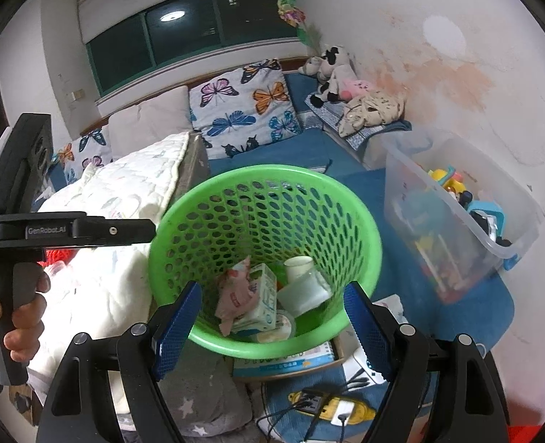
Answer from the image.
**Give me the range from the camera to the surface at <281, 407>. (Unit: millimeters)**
The camera is 327 millimetres from the surface at <281, 407>.

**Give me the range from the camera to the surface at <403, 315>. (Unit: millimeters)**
The camera is 397 millimetres from the surface at <403, 315>.

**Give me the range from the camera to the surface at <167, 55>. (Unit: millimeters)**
The camera is 1459 millimetres from the surface at <167, 55>.

